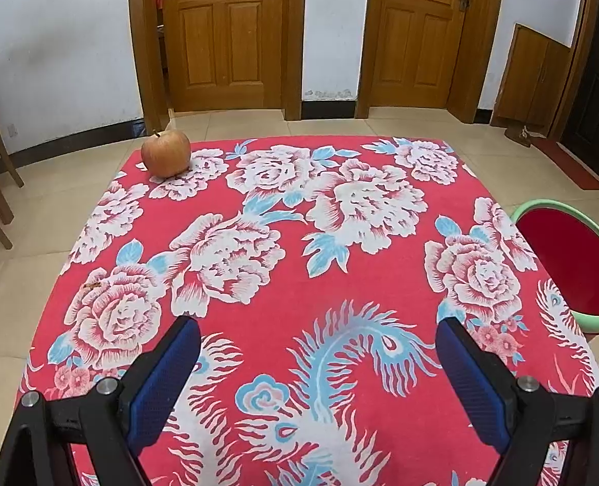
Estimate how far from the lens the spot at pixel x=397, y=266 is. Report lengths in feet. No need to be exact.
The spot at pixel x=397, y=266 is at a depth of 1 foot.
Tell me how far it is between the spot at pixel x=346, y=36 and the spot at pixel x=424, y=401. Report lengths in feet. No need to be exact.
The spot at pixel x=346, y=36 and the spot at pixel x=424, y=401 are 6 feet apart.
If I'm looking through this camera, how far away is the spot at pixel x=346, y=36? Report lengths in feet. No need to be exact.
The spot at pixel x=346, y=36 appears at a camera distance of 5 feet.
How far away does the spot at pixel x=545, y=39 sit from the point where this was shot? Report lengths in feet. No need to be exact.
The distance between the lens and the spot at pixel x=545, y=39 is 5 feet.
